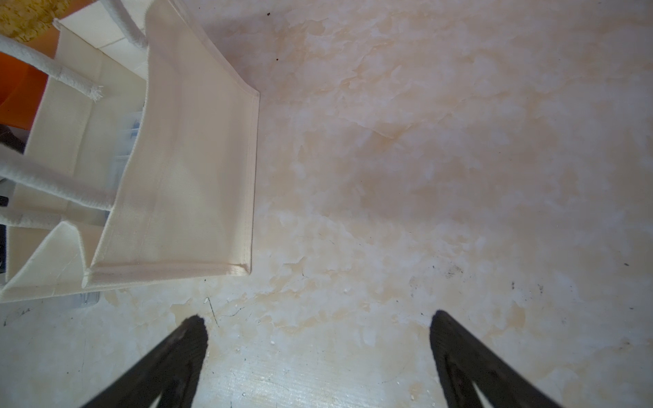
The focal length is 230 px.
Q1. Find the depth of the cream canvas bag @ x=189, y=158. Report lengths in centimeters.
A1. 20.6 cm

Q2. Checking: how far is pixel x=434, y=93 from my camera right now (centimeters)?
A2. 29.4 cm

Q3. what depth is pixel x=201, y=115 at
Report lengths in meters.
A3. 0.220 m

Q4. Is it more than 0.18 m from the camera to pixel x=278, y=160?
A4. yes

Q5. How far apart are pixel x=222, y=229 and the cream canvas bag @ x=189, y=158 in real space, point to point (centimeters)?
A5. 8.0 cm

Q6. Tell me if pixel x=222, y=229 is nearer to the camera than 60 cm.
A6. yes

